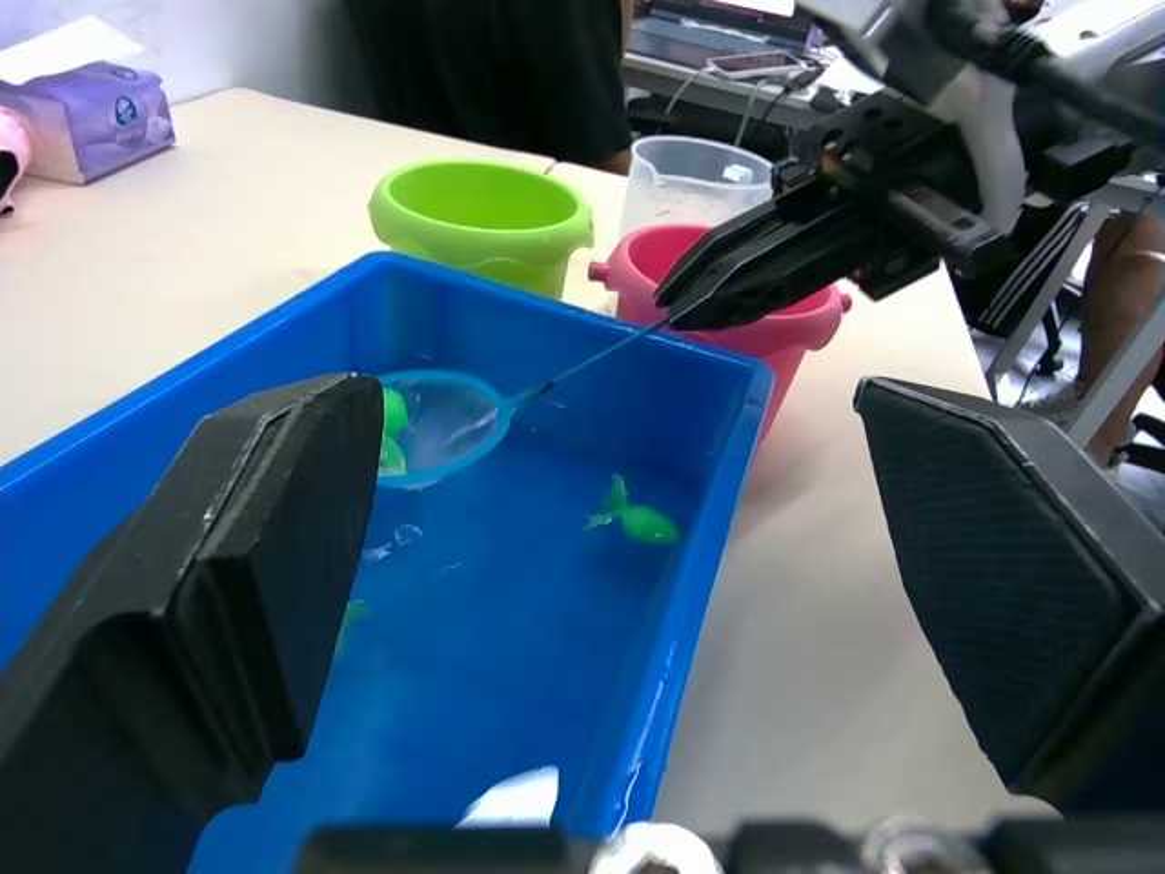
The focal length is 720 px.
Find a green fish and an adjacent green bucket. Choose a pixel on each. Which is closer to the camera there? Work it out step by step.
Green fish: pixel (645, 523), depth ≈ 28.7 cm
Adjacent green bucket: pixel (516, 241), depth ≈ 33.3 cm
Depths: 28.7 < 33.3
Answer: green fish
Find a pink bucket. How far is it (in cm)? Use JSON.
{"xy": [798, 328], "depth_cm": 27.1}
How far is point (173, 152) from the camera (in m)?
0.61
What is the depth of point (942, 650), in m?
0.08
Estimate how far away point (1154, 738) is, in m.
0.06
